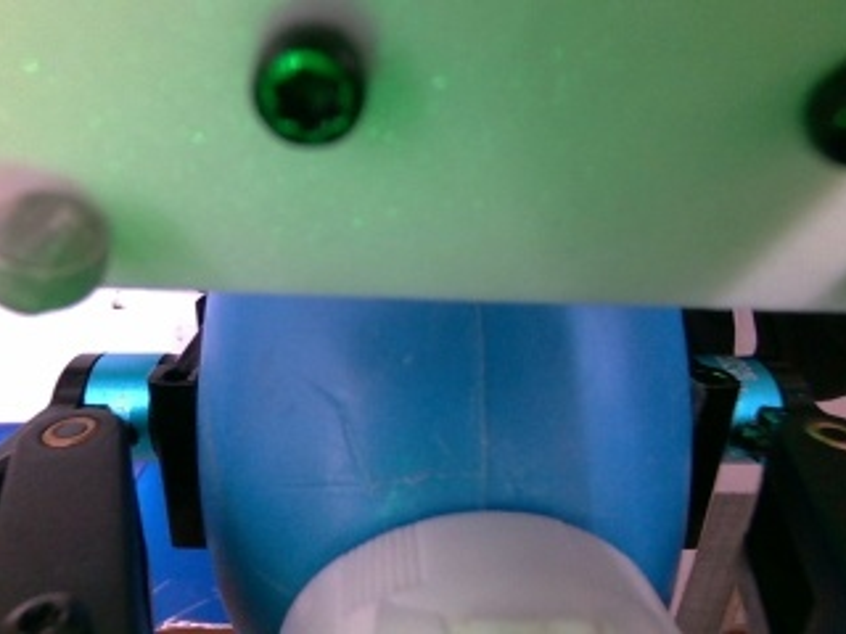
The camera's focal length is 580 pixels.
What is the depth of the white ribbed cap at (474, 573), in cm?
6.0
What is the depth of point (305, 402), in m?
0.064
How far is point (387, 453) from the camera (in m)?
0.062
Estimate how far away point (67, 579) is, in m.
0.053
